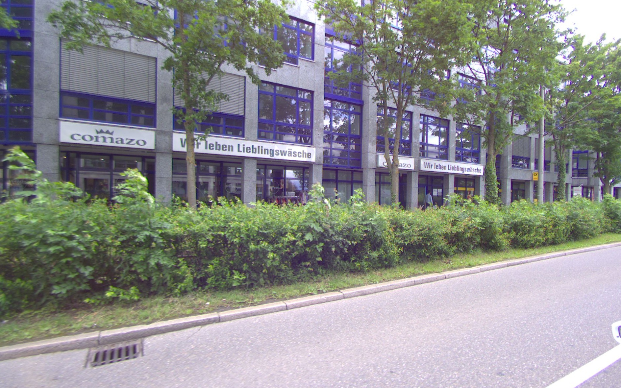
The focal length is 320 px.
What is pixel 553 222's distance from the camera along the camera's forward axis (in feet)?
33.4

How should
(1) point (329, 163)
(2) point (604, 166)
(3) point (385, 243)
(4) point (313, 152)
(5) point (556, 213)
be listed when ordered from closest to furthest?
(3) point (385, 243)
(5) point (556, 213)
(4) point (313, 152)
(1) point (329, 163)
(2) point (604, 166)

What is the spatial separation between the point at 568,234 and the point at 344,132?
1318 centimetres

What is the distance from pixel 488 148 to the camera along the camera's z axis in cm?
1830

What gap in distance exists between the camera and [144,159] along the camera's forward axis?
15766 mm

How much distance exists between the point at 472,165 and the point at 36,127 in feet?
82.4

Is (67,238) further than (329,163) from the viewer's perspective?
No

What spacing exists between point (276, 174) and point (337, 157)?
4707mm

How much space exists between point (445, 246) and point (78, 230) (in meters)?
7.19

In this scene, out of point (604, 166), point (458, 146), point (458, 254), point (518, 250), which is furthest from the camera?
point (604, 166)

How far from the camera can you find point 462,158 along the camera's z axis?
23969 millimetres

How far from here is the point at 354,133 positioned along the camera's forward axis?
783 inches

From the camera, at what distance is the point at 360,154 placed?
19485mm

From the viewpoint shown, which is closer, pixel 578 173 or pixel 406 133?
pixel 406 133

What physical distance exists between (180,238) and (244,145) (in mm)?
10621

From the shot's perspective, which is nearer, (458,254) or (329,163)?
(458,254)

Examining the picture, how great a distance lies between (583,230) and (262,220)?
12663 millimetres

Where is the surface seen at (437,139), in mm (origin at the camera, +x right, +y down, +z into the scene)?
(8866, -3648, 22547)

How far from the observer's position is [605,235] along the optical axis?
38.6ft

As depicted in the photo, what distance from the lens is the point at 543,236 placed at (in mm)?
10043

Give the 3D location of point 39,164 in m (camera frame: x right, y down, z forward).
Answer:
(-9.47, -1.00, 11.45)

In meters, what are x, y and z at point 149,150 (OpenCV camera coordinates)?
(-6.50, -1.68, 13.15)

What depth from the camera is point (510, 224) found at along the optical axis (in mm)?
9426
